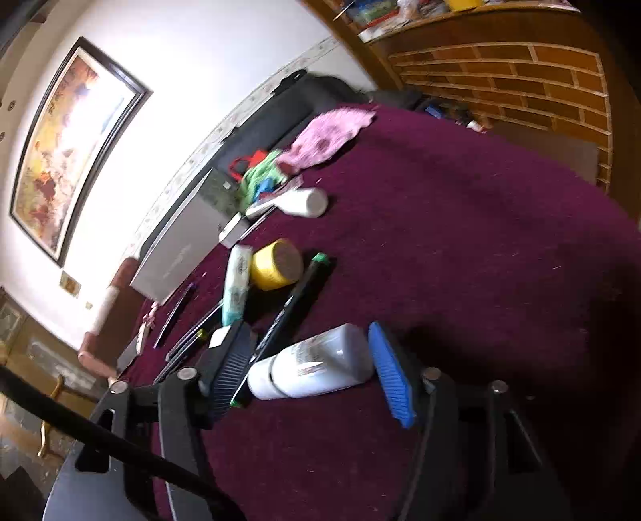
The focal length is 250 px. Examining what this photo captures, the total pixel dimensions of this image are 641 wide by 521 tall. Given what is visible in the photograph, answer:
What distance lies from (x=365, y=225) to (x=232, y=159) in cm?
132.8

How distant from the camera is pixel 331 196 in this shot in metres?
0.27

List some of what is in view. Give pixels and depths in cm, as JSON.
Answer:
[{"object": "green cap", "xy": [320, 258], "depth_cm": 20.5}, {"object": "white plastic bottle", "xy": [317, 363], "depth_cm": 11.8}]

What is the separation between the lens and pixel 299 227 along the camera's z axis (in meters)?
0.28

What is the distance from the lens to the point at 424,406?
2.49 inches

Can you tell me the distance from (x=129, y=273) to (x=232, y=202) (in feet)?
5.35

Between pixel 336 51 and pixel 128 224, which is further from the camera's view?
pixel 128 224

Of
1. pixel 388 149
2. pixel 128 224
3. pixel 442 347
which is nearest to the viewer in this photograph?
pixel 442 347

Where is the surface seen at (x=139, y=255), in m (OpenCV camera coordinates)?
(-1.258, -0.059, 1.540)

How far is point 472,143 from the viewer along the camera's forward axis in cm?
16.4

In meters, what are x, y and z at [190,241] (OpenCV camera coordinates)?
(-0.222, -0.041, 0.429)

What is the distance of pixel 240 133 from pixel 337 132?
1211 mm

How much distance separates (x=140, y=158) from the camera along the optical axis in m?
1.31

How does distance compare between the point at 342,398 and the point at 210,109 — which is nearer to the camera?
the point at 342,398

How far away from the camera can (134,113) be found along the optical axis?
111.4 cm

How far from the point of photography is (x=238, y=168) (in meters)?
1.29

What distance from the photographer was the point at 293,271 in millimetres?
220

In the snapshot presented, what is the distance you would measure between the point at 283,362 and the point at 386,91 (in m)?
1.34
